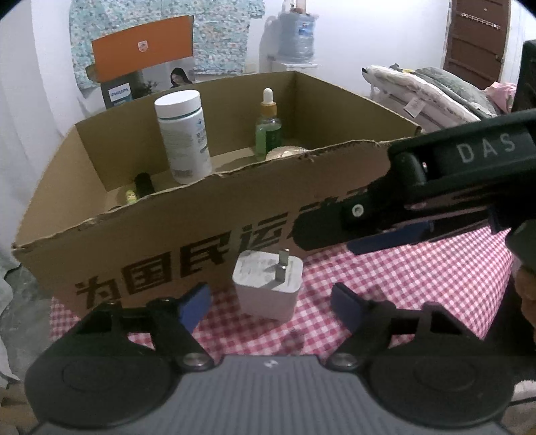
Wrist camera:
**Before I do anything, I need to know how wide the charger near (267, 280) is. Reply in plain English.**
The span of the charger near (267, 280) from edge to edge is 4.4 centimetres.

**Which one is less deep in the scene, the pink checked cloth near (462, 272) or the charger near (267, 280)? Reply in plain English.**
Between the charger near (267, 280) and the pink checked cloth near (462, 272), the nearer to the camera turns out to be the charger.

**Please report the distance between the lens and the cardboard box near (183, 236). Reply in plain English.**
Looking through the camera, the cardboard box near (183, 236) is about 14.2 centimetres away.

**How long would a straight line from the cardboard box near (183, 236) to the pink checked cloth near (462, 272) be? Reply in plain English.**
The estimated distance from the pink checked cloth near (462, 272) to the cardboard box near (183, 236) is 26.6 centimetres.

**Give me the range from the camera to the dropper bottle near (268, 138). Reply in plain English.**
The camera is separated from the dropper bottle near (268, 138) by 29.8 centimetres.

